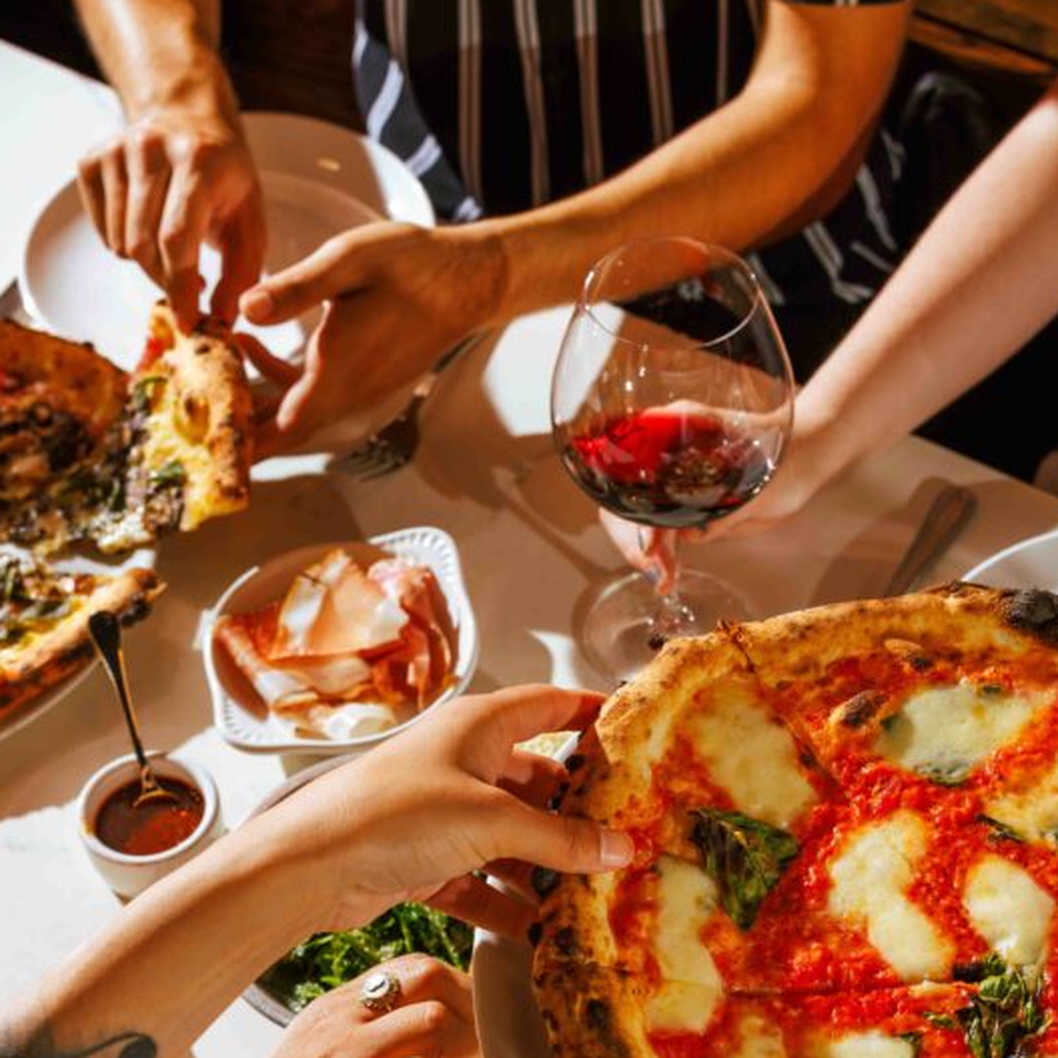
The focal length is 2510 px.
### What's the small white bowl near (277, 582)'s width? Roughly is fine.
The real width of the small white bowl near (277, 582) is roughly 12 cm.

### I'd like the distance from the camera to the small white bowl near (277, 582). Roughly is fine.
Measured from the camera, the small white bowl near (277, 582) is 109 cm away.

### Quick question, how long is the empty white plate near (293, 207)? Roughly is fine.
Lengthwise, the empty white plate near (293, 207) comes in at around 21 cm.

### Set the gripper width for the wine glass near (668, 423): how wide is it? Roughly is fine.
Measured across, the wine glass near (668, 423) comes to 10 cm.

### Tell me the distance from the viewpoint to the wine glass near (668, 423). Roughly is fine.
The wine glass near (668, 423) sits 102 cm from the camera.

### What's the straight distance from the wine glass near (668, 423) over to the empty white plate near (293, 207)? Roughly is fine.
The vector from the wine glass near (668, 423) to the empty white plate near (293, 207) has a length of 36 cm.

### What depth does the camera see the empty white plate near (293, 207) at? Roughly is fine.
The depth of the empty white plate near (293, 207) is 129 cm.

